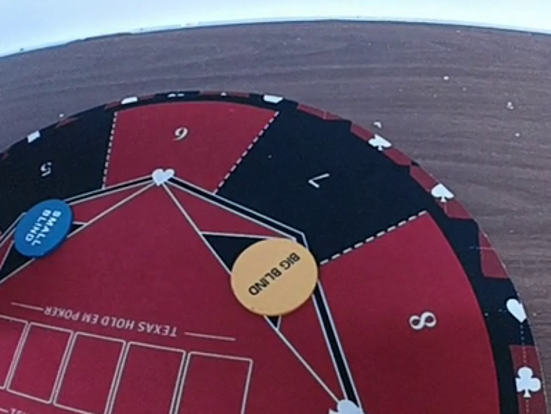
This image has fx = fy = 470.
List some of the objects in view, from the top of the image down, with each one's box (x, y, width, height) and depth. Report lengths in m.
- blue white poker chip: [15, 199, 58, 59]; 0.279 m
- yellow big blind button: [231, 238, 87, 78]; 0.258 m

